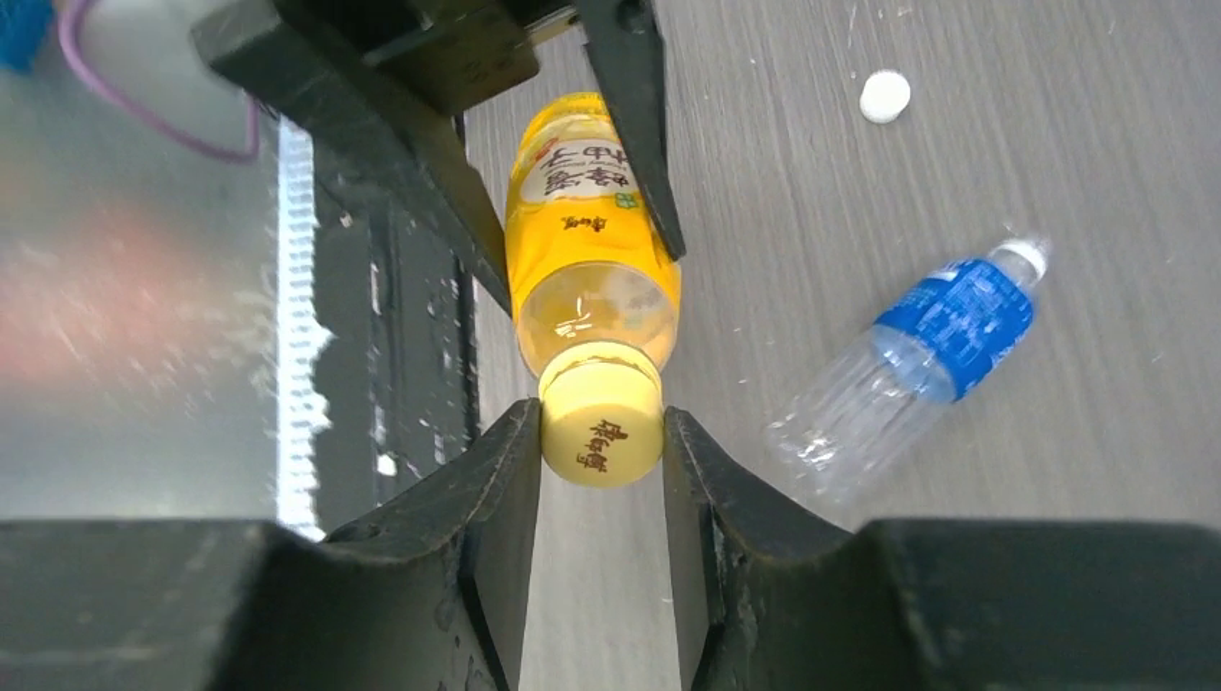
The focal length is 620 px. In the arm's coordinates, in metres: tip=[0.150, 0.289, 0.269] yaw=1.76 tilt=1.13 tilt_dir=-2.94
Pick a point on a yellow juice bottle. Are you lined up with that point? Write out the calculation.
Yellow juice bottle: pixel (591, 267)
Spot straight below the gripper: (601, 417)
Gap right in the picture ≈ -0.004 m
Gap up in the picture ≈ 0.043 m
Picture right, in the arm's axes = (cos(yaw), sin(yaw)) = (cos(1.76), sin(1.76)) = (-0.188, 0.982)
Picture up, in the arm's axes = (-sin(yaw), cos(yaw)) = (-0.982, -0.188)
Move = gap right · picture right + gap up · picture up = -0.004 · (-0.188, 0.982) + 0.043 · (-0.982, -0.188) = (-0.041, -0.012) m
Goal = tip + move = (0.150, 0.289) + (-0.041, -0.012) = (0.109, 0.277) m
Distance to move = √((-0.041)² + (-0.012)²) = 0.043 m
Lined up (within 0.02 m)? 0.043 ≥ 0.02, so no
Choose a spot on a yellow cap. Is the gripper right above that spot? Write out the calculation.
Yellow cap: pixel (599, 382)
Spot straight below the gripper: (601, 417)
Gap right in the picture ≈ 0.000 m
Gap up in the picture ≈ 0.006 m
Picture right, in the arm's axes = (cos(yaw), sin(yaw)) = (cos(1.76), sin(1.76)) = (-0.188, 0.982)
Picture up, in the arm's axes = (-sin(yaw), cos(yaw)) = (-0.982, -0.188)
Move = gap right · picture right + gap up · picture up = 0.000 · (-0.188, 0.982) + 0.006 · (-0.982, -0.188) = (-0.006, -0.001) m
Goal = tip + move = (0.150, 0.289) + (-0.006, -0.001) = (0.144, 0.288) m
Distance to move = √((-0.006)² + (-0.001)²) = 0.006 m
Lined up (within 0.02 m)? 0.006 < 0.02, so yes
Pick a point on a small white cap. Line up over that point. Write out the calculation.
Small white cap: pixel (887, 89)
Spot straight below the gripper: (601, 417)
Gap right in the picture ≈ 0.185 m
Gap up in the picture ≈ 0.260 m
Picture right, in the arm's axes = (cos(yaw), sin(yaw)) = (cos(1.76), sin(1.76)) = (-0.188, 0.982)
Picture up, in the arm's axes = (-sin(yaw), cos(yaw)) = (-0.982, -0.188)
Move = gap right · picture right + gap up · picture up = 0.185 · (-0.188, 0.982) + 0.260 · (-0.982, -0.188) = (-0.290, 0.133) m
Goal = tip + move = (0.150, 0.289) + (-0.290, 0.133) = (-0.140, 0.422) m
Distance to move = √((-0.290)² + 0.133²) = 0.319 m
Already lined up (within 0.02 m)? 0.319 ≥ 0.02, so no
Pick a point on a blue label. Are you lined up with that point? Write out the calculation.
Blue label: pixel (963, 313)
Spot straight below the gripper: (601, 417)
Gap right in the picture ≈ 0.194 m
Gap up in the picture ≈ 0.085 m
Picture right, in the arm's axes = (cos(yaw), sin(yaw)) = (cos(1.76), sin(1.76)) = (-0.188, 0.982)
Picture up, in the arm's axes = (-sin(yaw), cos(yaw)) = (-0.982, -0.188)
Move = gap right · picture right + gap up · picture up = 0.194 · (-0.188, 0.982) + 0.085 · (-0.982, -0.188) = (-0.120, 0.175) m
Goal = tip + move = (0.150, 0.289) + (-0.120, 0.175) = (0.030, 0.464) m
Distance to move = √((-0.120)² + 0.175²) = 0.212 m
Lined up (within 0.02 m)? 0.212 ≥ 0.02, so no
